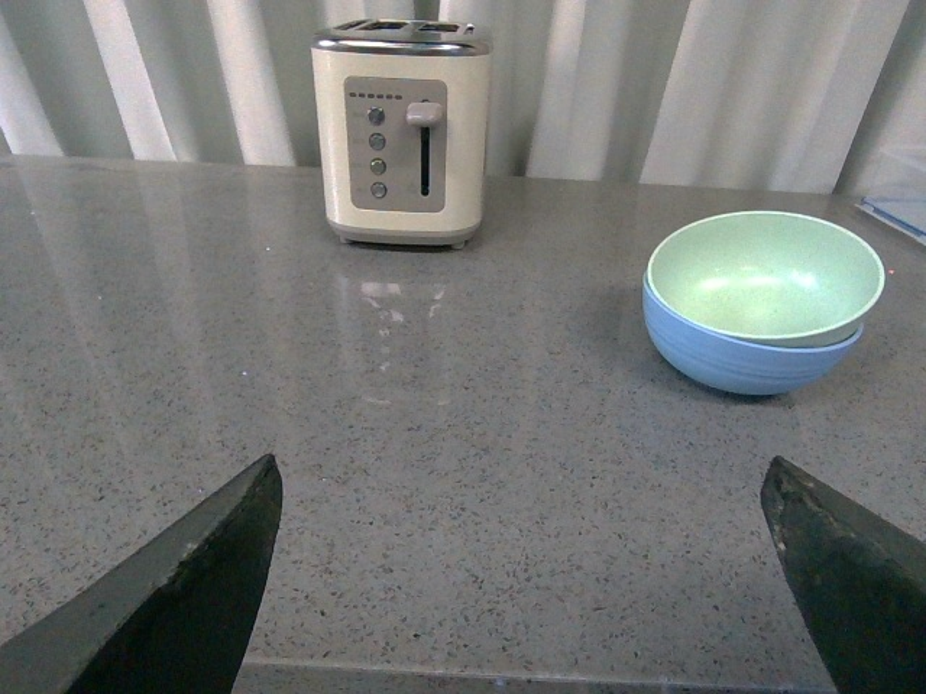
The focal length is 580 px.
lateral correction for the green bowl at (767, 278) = right
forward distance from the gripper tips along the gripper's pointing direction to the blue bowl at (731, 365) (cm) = 21
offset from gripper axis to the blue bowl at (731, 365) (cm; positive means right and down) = (+15, +10)
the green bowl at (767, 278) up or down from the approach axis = down
